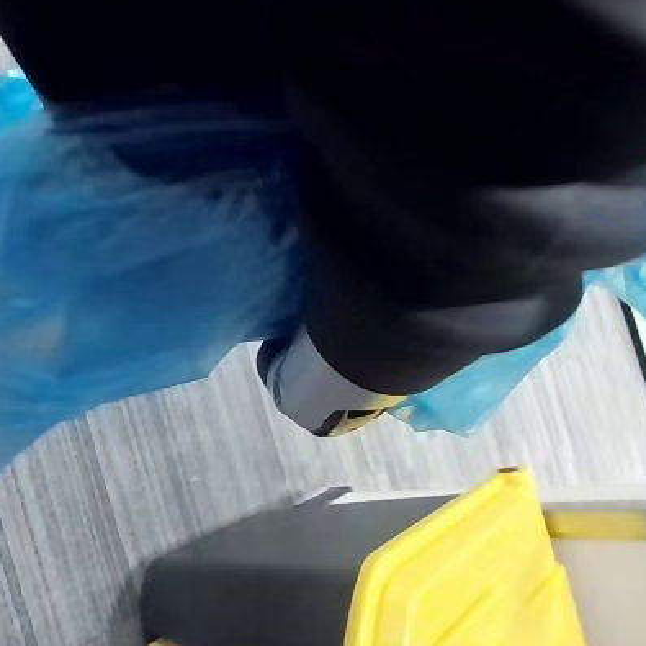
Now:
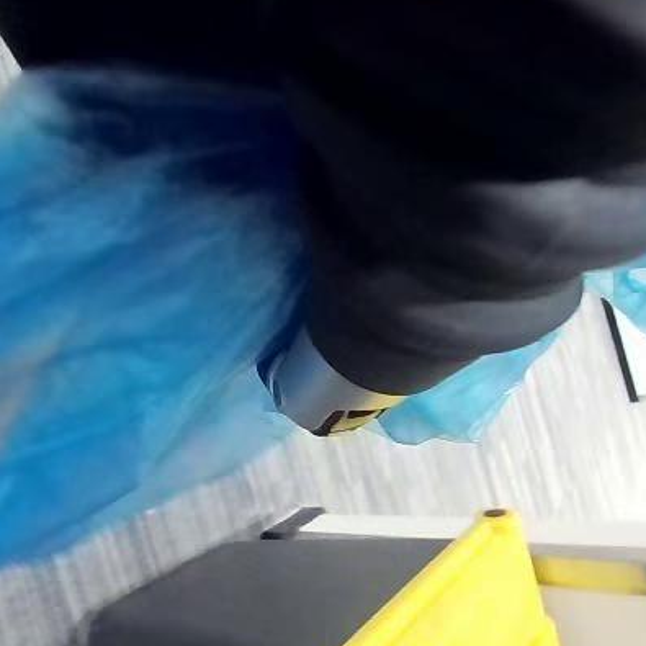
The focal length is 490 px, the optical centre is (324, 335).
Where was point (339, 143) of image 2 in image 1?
on the gripper
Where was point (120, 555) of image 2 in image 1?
[168, 514]
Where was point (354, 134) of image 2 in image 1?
on the gripper
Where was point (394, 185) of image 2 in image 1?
on the gripper
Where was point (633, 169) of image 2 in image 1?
on the gripper
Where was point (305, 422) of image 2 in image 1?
on the gripper
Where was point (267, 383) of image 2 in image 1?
on the gripper
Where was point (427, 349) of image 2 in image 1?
on the gripper
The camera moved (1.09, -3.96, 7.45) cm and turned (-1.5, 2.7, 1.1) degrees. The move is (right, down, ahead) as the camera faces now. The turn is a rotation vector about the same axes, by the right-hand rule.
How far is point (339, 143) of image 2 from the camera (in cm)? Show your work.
Same point in image 1: it moves with the camera, so can't triangulate
Estimated depth ≈ 6.0 cm
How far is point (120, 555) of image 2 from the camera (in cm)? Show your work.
Same point in image 1: (168, 514)
Lens distortion: small
With the camera's turn undone = (168, 514) rotated by (1.5, -2.7, -1.1) degrees = (147, 506)
Disparity in y = 506 − 555 = -49 px
Pixels from centre = 506 − 335 = 171 px
Depth = (focal length × move down − pixels from centre × move ahead) / disparity = (490 × (-3.96) − 171 × 7.45) / (-49) = (-1940.4 − 1273.95) / (-49) = -3214.35 / (-49) = 65.6 cm
